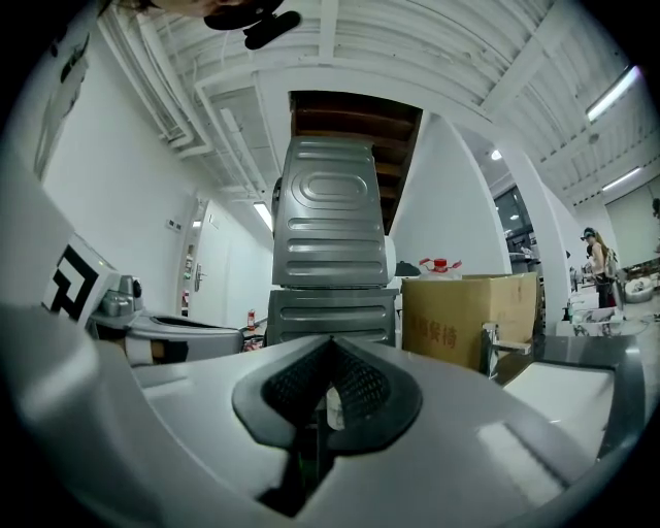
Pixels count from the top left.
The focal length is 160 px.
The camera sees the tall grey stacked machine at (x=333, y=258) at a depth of 609mm.
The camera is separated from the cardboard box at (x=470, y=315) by 421mm.
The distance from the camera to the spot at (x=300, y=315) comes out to 556mm.
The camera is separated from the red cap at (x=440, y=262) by 683mm.
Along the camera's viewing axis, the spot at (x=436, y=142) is 1085mm out.
